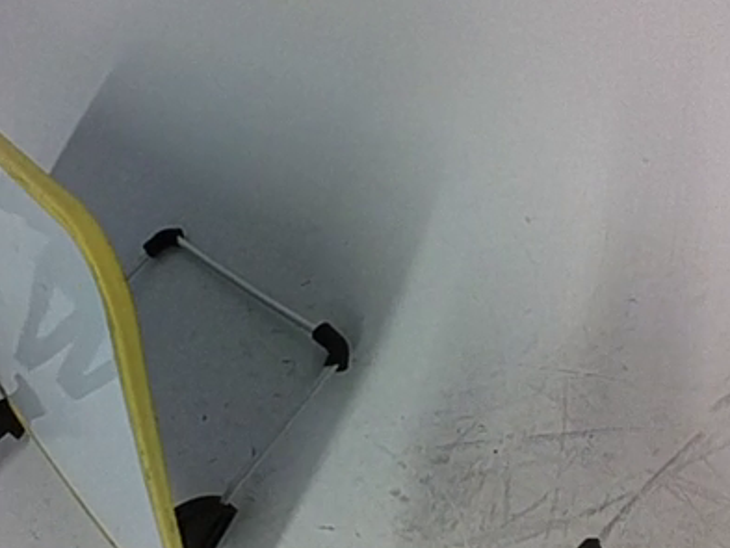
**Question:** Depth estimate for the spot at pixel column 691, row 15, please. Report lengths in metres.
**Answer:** approximately 0.350 m

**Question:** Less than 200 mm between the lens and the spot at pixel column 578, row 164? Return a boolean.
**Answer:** false

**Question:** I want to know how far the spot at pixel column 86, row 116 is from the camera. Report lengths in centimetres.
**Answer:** approximately 47.6 cm

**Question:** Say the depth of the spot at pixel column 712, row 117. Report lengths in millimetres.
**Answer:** approximately 316 mm

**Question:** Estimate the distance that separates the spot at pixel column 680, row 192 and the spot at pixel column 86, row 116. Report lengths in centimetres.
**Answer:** approximately 43.4 cm

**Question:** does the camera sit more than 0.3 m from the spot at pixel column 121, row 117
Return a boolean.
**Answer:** true

